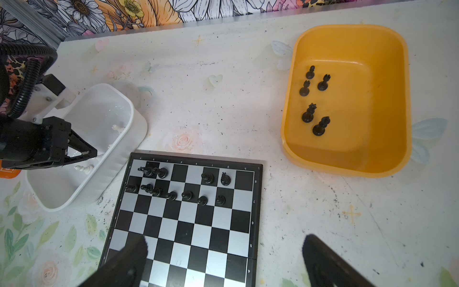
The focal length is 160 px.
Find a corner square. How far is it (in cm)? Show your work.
Location: (244, 176)
Opposite edges: (235, 179), (253, 181)
Size in the image = sqrt((253 - 235)^2 + (181 - 179)^2) = 18 px
Physical size ≈ 3.2 cm
Distance = focal length * physical size / size in the image = 160 * 3.2 / 18 = 28.4 cm
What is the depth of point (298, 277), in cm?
24.6
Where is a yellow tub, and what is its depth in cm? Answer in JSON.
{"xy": [364, 145], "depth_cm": 27.7}
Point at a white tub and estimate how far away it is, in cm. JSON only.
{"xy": [61, 185], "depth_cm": 36.0}
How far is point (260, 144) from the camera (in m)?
0.32
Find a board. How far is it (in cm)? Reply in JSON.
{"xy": [201, 240], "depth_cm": 27.3}
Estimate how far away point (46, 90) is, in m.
0.27
